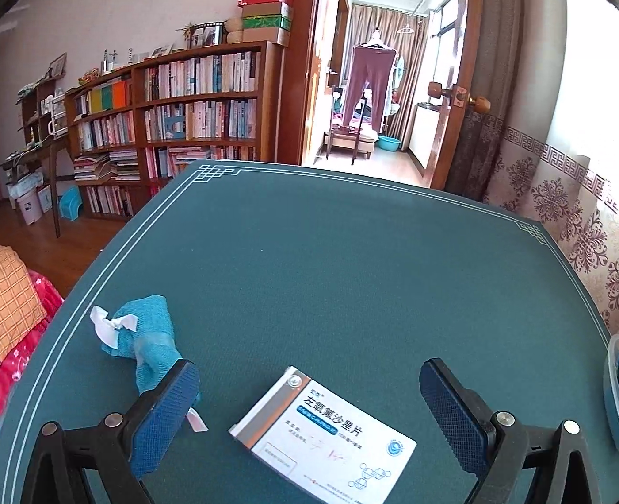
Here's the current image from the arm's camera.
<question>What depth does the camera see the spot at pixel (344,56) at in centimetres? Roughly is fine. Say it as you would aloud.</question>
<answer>two hundred sixty-eight centimetres</answer>
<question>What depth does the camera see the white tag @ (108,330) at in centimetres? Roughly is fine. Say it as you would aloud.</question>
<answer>fifteen centimetres</answer>
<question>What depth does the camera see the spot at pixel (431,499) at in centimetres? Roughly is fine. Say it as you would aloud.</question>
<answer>eleven centimetres</answer>
